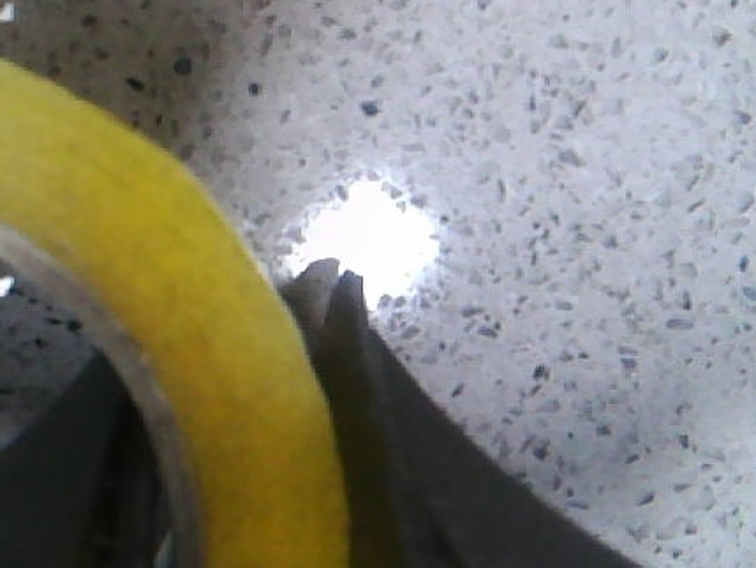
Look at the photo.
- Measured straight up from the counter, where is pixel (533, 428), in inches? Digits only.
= 0.0
